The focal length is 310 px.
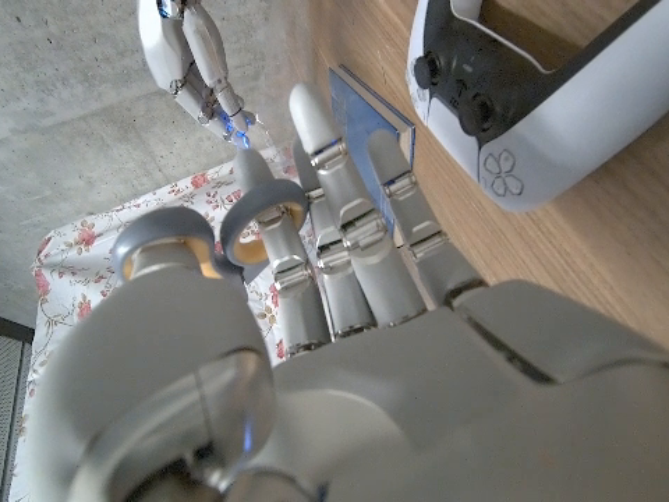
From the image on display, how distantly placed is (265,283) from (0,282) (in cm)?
126.3

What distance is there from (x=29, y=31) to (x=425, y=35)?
94.1 centimetres

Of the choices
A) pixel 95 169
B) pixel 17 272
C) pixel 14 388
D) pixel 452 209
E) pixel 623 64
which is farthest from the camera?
pixel 14 388

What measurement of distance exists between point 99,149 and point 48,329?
1.689 feet

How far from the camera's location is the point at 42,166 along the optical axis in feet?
2.925

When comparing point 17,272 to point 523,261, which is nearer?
point 523,261

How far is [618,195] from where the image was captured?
173mm

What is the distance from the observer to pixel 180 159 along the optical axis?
1055 mm

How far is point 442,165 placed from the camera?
1.034 ft

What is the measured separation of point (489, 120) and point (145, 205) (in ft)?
3.464

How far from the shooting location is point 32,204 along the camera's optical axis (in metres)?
0.972

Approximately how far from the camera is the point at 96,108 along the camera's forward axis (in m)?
0.835

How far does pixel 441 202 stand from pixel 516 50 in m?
0.180

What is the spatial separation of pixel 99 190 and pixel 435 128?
120.6 cm

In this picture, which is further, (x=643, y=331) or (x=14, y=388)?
(x=14, y=388)

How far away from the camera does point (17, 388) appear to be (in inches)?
51.59

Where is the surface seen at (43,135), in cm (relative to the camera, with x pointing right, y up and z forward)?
(-84.0, 30.5, 83.1)

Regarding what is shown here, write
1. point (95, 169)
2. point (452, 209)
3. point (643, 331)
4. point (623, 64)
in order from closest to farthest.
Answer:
point (623, 64) < point (643, 331) < point (452, 209) < point (95, 169)

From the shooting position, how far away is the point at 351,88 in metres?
0.438

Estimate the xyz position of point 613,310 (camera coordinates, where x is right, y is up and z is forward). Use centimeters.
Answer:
(15.9, -3.2, 19.2)

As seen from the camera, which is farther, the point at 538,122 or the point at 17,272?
the point at 17,272

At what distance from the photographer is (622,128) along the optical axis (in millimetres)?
137

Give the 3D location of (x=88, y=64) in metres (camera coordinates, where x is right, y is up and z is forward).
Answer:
(-0.633, 0.439, 0.753)
